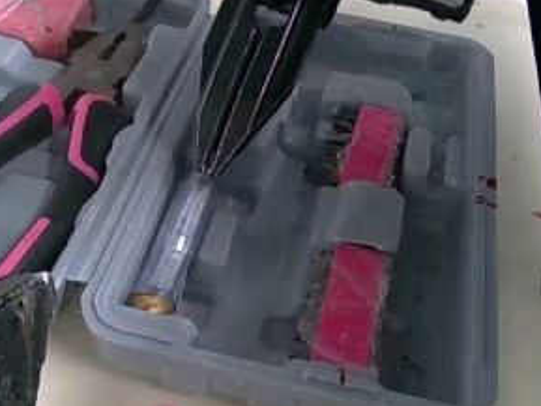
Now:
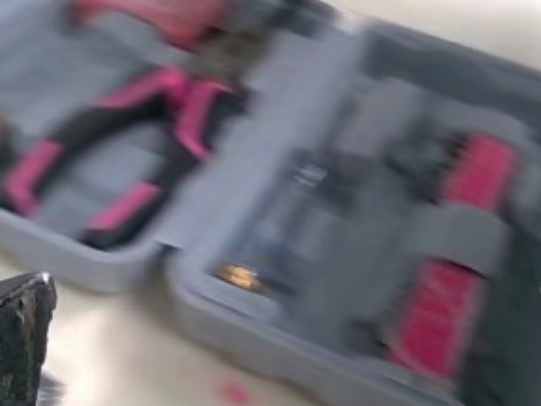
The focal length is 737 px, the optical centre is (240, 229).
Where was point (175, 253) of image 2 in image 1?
[83, 288]
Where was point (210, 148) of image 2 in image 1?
[104, 167]
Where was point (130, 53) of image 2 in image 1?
[0, 75]
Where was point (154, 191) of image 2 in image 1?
[51, 225]
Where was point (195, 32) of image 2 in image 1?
[64, 40]
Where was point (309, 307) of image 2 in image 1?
[226, 317]
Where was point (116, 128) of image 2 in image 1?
[2, 161]
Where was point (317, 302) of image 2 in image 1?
[232, 309]
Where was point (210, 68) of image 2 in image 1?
[87, 78]
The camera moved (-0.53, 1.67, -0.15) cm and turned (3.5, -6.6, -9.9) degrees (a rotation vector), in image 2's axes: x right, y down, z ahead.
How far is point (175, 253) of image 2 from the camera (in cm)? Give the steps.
In image 1: (83, 288)
Lens distortion: small
Corrected for the turn = (83, 288) rotated by (-3.5, 6.6, 9.9) degrees = (157, 312)
Parallax in y = 312 − 253 = 59 px
Pixels from centre = 312 − 229 = 83 px
Depth = (focal length × move down − pixels from centre × move ahead) / parallax = (737 × 1.67 − 83 × (-0.15)) / 59 = (1230.79 − (-12.45)) / 59 = 1243.24 / 59 = 21.1 cm
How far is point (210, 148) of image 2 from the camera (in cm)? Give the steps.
In image 1: (104, 167)
Lens distortion: small
Corrected for the turn = (104, 167) rotated by (-3.5, 6.6, 9.9) degrees = (199, 198)
Parallax in y = 198 − 148 = 50 px
Pixels from centre = 198 − 229 = -31 px
Depth = (focal length × move down − pixels from centre × move ahead) / parallax = (737 × 1.67 − (-31) × (-0.15)) / 50 = (1230.79 − 4.65) / 50 = 1226.14 / 50 = 24.5 cm
